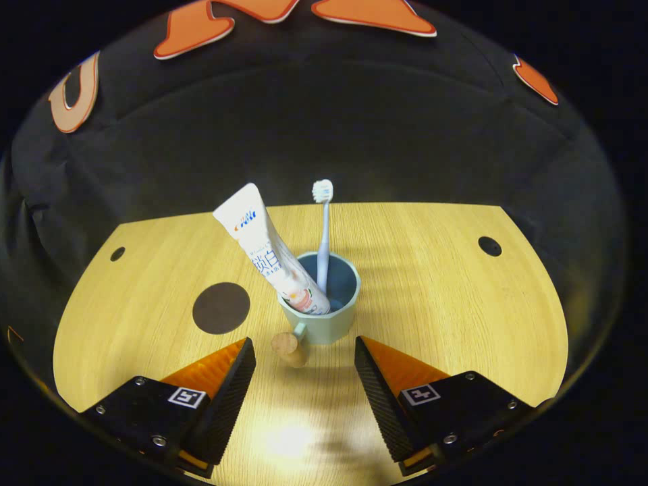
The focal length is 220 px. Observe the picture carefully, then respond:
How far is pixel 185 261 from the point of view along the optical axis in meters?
0.327

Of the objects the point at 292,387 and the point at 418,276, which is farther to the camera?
the point at 418,276

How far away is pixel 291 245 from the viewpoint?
1.138ft

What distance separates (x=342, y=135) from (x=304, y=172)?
0.330 feet

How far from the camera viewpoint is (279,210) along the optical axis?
0.412 metres

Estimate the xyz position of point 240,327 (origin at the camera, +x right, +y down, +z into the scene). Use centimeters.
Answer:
(-10.5, 12.5, 24.4)

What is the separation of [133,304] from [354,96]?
507 mm

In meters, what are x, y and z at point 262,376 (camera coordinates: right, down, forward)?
(-0.066, 0.175, 0.196)

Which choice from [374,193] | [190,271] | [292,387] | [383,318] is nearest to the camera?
[292,387]

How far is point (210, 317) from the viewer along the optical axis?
0.827 feet

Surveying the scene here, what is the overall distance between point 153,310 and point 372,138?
459 millimetres

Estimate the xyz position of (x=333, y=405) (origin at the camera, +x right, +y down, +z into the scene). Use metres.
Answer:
(0.017, 0.198, 0.171)

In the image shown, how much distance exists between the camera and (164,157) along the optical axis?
0.927 feet

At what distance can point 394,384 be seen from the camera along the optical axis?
0.082 metres

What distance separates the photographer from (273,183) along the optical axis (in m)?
0.369

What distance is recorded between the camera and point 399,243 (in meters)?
0.339

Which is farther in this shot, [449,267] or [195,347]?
[449,267]

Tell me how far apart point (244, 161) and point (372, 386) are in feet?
1.208

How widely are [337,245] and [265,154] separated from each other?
0.661ft

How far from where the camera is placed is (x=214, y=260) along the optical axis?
0.326 metres

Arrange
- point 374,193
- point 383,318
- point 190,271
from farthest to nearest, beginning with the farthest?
point 374,193 → point 190,271 → point 383,318

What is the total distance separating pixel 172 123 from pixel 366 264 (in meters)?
0.395

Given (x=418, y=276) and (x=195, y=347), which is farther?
(x=418, y=276)
